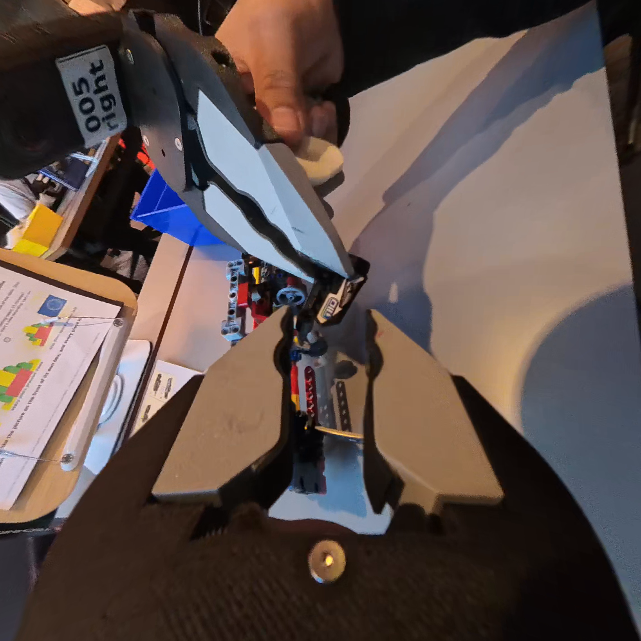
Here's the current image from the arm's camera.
how much farther the spot at (176, 227) is than the spot at (367, 119) - 101mm.
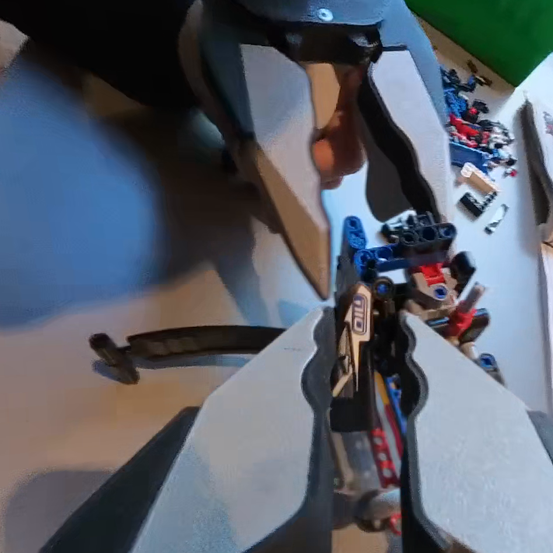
how much farther the spot at (55, 521) is than the spot at (62, 549) - 113mm.
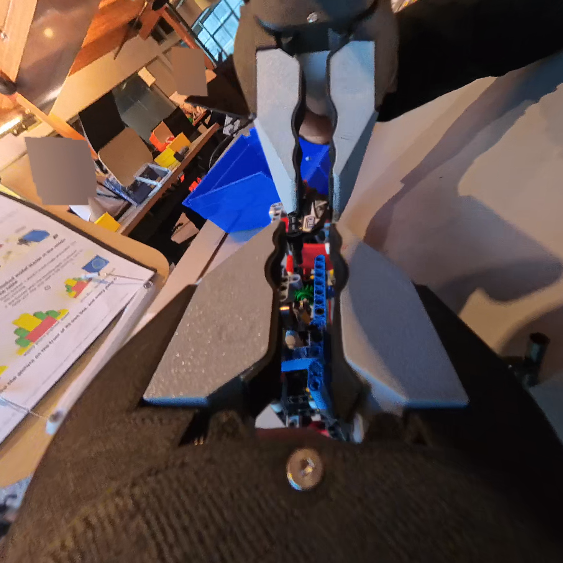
how much farther the spot at (17, 38) is than the spot at (61, 219) - 4041mm.
